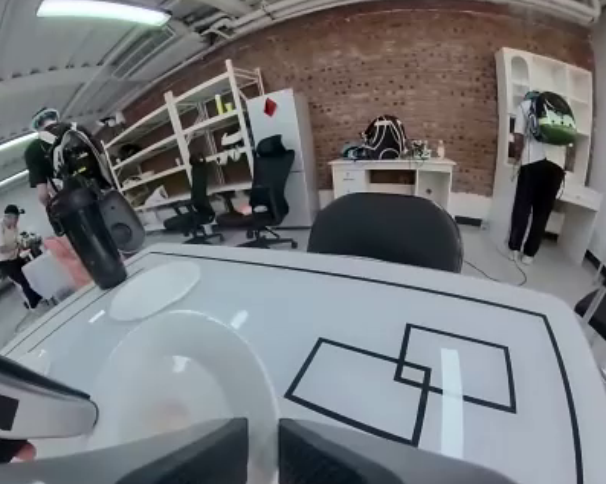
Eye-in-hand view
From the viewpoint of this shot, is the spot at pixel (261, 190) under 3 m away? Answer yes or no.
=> yes
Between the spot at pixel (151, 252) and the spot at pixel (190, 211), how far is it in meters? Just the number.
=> 2.17
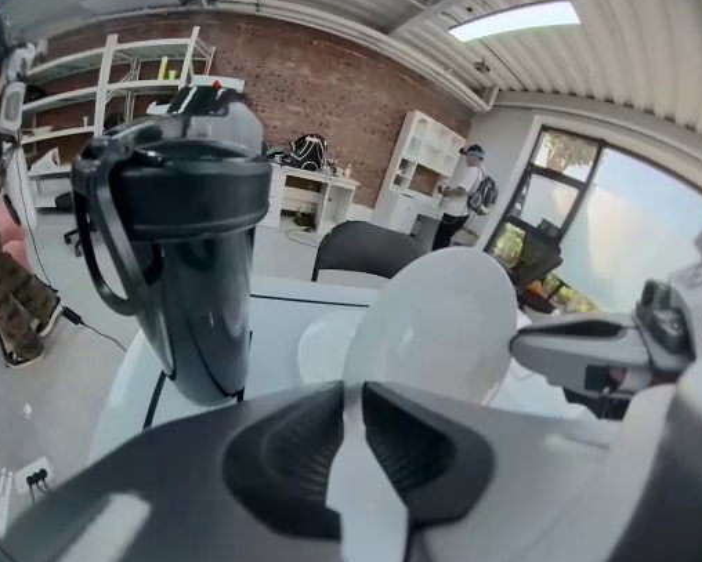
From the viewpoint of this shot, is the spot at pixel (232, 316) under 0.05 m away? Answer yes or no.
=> no
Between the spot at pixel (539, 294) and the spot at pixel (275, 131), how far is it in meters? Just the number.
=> 3.54
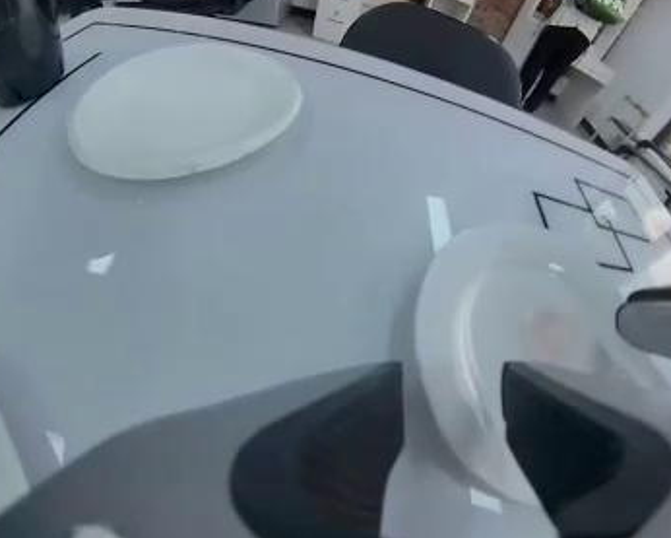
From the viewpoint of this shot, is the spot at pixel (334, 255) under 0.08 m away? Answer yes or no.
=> no
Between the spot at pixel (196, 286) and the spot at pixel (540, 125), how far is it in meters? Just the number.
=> 0.36
